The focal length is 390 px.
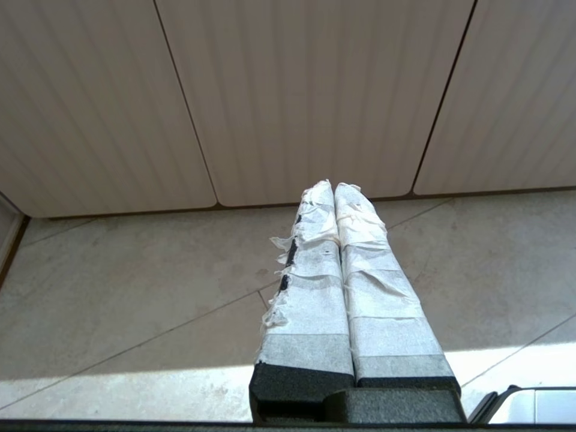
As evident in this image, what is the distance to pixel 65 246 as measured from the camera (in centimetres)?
88.3

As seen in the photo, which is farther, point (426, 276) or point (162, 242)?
point (162, 242)

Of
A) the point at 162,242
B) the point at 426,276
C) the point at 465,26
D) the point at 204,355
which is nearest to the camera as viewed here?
the point at 465,26

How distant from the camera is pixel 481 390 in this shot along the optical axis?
66.9cm

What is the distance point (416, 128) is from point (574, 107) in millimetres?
281

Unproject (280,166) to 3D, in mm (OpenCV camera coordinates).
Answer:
(-13, -96, 770)

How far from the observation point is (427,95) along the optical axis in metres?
0.641

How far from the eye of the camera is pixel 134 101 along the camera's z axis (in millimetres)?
626

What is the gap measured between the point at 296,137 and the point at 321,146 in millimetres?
54

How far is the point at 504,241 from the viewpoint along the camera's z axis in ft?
2.771

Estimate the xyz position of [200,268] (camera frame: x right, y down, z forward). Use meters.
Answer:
(-0.184, 0.113, 0.838)

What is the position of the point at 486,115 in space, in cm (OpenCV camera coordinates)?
(35.4, -17.9, 68.3)

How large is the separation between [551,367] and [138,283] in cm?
81.2

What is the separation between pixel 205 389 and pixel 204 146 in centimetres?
43.5

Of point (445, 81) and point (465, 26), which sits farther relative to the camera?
point (445, 81)

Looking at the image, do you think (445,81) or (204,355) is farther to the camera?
(204,355)

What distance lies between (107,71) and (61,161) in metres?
0.241

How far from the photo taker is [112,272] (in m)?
0.840

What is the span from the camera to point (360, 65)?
23.30 inches

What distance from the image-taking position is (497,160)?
785 millimetres

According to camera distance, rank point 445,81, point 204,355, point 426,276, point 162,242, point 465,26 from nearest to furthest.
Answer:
point 465,26
point 445,81
point 204,355
point 426,276
point 162,242

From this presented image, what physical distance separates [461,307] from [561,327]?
0.616 feet

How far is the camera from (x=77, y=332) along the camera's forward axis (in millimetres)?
765
